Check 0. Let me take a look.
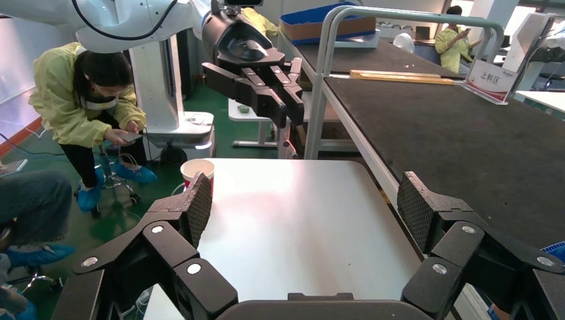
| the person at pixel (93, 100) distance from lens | 1.489 m |
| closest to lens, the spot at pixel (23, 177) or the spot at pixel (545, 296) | the spot at pixel (545, 296) |
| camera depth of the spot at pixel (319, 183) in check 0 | 0.933 m |
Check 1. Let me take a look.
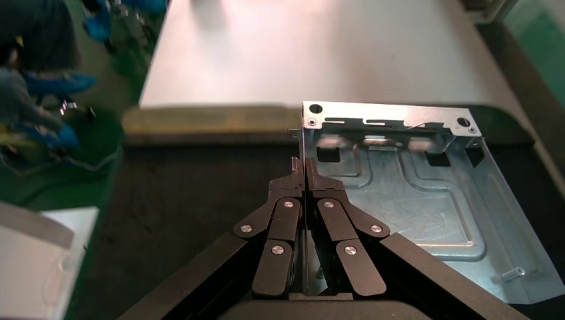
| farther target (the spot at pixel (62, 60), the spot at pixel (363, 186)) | the spot at pixel (62, 60) |
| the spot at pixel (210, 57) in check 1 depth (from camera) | 0.519 m |
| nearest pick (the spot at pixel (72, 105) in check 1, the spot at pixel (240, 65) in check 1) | the spot at pixel (240, 65) in check 1 |
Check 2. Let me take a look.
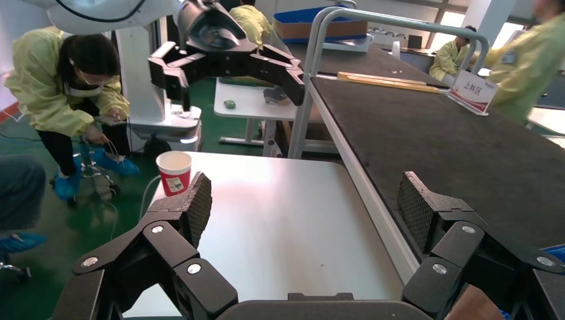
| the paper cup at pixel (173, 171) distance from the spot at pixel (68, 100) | 1.147 m |
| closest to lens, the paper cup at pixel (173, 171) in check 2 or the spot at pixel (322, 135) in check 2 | the paper cup at pixel (173, 171) in check 2 |
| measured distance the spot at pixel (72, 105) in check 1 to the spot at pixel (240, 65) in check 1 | 1.410 m |
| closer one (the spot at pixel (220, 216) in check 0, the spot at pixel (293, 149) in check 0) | the spot at pixel (220, 216) in check 0 |
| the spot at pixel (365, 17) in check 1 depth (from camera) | 0.583 m |
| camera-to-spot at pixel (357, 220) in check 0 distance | 0.794 m |
